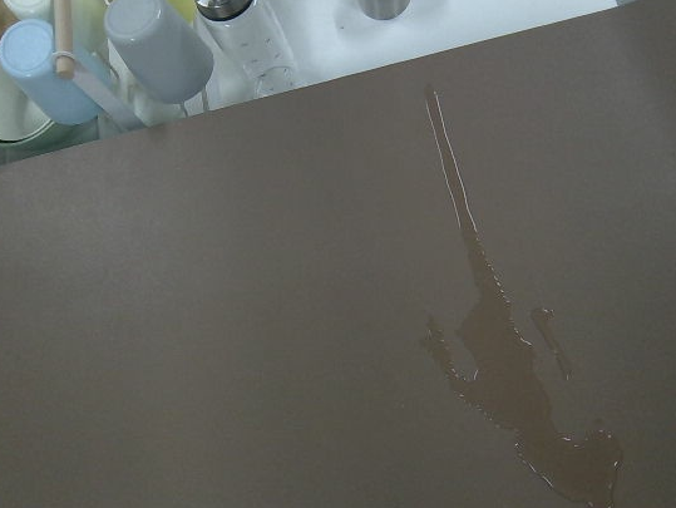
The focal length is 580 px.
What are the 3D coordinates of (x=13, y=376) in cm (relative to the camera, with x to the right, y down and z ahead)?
(-27.4, 10.4, 49.3)

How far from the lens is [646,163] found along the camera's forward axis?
0.436m

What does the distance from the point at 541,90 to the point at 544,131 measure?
0.035 m

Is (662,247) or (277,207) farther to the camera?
(277,207)

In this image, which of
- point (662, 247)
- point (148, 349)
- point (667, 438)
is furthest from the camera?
point (148, 349)

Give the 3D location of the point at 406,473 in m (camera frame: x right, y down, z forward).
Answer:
(0.049, 0.157, 0.415)

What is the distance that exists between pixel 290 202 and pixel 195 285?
0.104m

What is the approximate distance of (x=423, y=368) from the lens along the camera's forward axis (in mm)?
431

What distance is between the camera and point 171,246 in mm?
495

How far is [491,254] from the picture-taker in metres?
0.442

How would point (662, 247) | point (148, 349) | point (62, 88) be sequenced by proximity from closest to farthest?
point (662, 247)
point (148, 349)
point (62, 88)

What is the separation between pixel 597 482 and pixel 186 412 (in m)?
0.304

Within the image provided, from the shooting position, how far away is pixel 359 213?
470 millimetres

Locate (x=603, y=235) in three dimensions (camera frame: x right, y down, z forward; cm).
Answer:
(19.6, -1.4, 42.9)

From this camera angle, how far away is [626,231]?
42.7 cm

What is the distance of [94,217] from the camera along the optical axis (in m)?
0.515

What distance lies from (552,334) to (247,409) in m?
0.235

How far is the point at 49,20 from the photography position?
20.10 inches

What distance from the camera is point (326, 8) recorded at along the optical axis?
25.41 inches

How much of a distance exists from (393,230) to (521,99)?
0.481 ft

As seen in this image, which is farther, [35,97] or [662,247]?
[35,97]

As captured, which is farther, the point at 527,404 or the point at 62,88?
the point at 62,88

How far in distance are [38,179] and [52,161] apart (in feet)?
0.069
